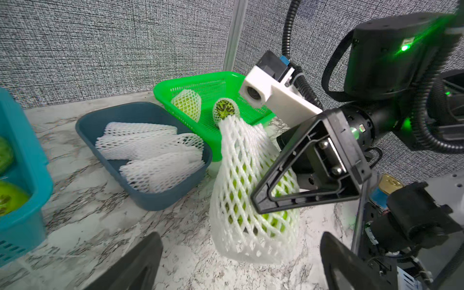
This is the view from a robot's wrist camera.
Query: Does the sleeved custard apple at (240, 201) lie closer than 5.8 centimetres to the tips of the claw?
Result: Yes.
